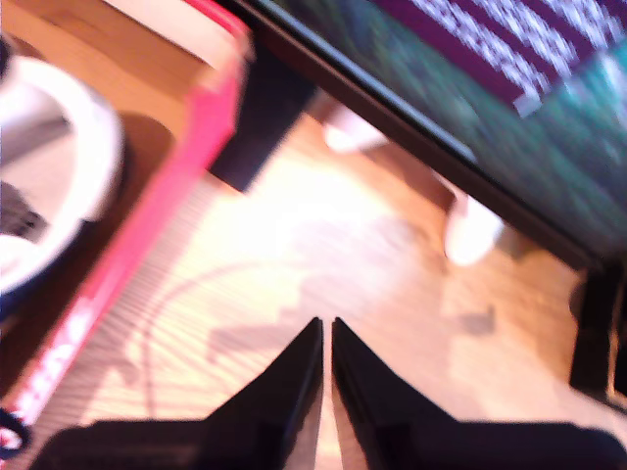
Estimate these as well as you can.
Check if the spot at pixel (531, 193) is closer to camera than the spot at pixel (376, 304). Yes.
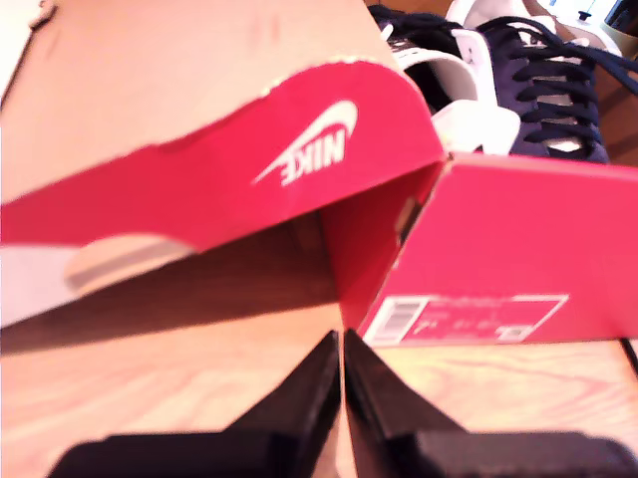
Check if the blue shoes at (543, 86) is closer to camera than the shoebox at (518, 239). No.
